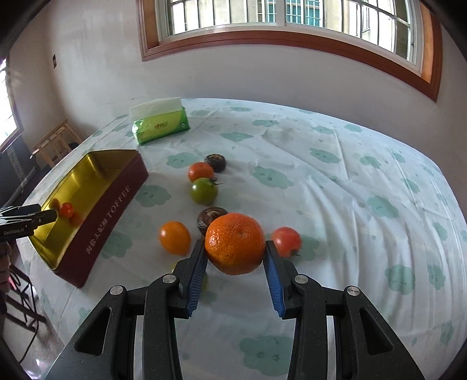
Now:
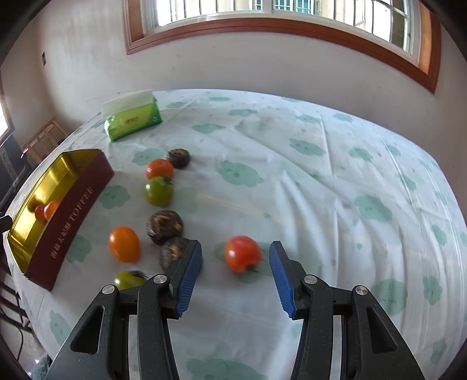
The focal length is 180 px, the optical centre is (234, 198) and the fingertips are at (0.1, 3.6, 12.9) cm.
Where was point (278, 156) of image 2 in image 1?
[302, 163]
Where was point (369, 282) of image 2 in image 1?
[383, 266]
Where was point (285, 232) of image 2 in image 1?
[315, 225]
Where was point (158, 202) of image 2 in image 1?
[204, 200]
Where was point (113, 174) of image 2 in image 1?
[148, 175]
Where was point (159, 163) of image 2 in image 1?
[200, 166]
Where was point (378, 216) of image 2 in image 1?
[387, 213]
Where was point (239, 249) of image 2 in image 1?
[285, 238]
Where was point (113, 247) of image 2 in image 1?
[165, 240]
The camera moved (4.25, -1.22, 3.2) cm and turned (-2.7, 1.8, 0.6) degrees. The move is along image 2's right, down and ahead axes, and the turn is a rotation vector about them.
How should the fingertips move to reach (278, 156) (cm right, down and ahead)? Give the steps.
In image 1: (302, 163)
Lens distortion: too large to triangulate
Depth by eye ≈ 25.2 cm
Right of the camera ≈ 6.4 cm
Down from the camera ≈ -6.1 cm
From the fingertips = (right, down, depth) - fingertips = (6.4, -6.1, 25.2) - (0.1, 3.6, 12.9) = (6.3, -9.7, 12.3) cm
Is that point where the fingertips would close? no
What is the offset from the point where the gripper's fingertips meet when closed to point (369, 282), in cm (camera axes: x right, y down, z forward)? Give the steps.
In image 1: (383, 266)
Lens distortion: large, but it mostly cancels out here
Without the rotation = (383, 266) rotated by (2.7, -1.8, -0.6) degrees = (372, 253)
Shift in y = 253 - 282 = -29 px
Pixels from centre = 253 - 198 = 55 px
Depth = (focal length * move down - pixels from centre * move ahead) / shift = (180 * (-1.22) - 55 * 3.2) / (-29) = (-219.6 - 176) / (-29) = -395.6 / (-29) = 13.6 cm
Right of the camera ≈ 14.5 cm
Down from the camera ≈ 9.0 cm
From the fingertips = (right, down, depth) - fingertips = (14.5, 9.0, 13.6) - (0.1, 3.6, 12.9) = (14.4, 5.4, 0.7) cm
Is that point where the fingertips would close? no
